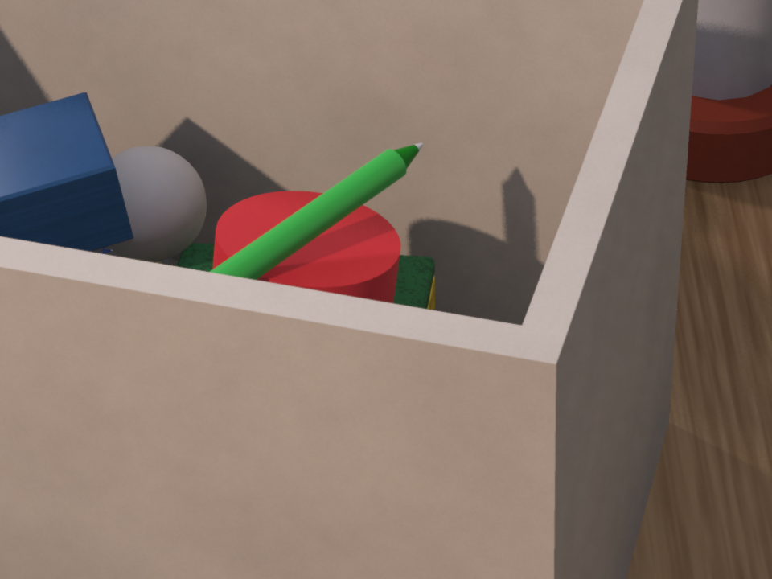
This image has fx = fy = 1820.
From where the picture was taken, the ball at x=159, y=203 is about 648mm away.
Between the spot at x=738, y=34 and the spot at x=453, y=552, the one lying at greater depth is the spot at x=738, y=34.
From the ball at x=159, y=203 to the spot at x=174, y=361 it is 173mm.
Relative to the spot at x=174, y=361, the spot at x=204, y=251 is further back by 188mm.
The z-distance from the camera to the spot at x=375, y=404 is 471mm.
Looking through the camera, the spot at x=531, y=316 is about 454mm away.
The picture puts the spot at x=1, y=302 at a depth of 490mm.
The direct distance between the spot at x=204, y=251 and the spot at x=375, y=404 works out to 216mm.
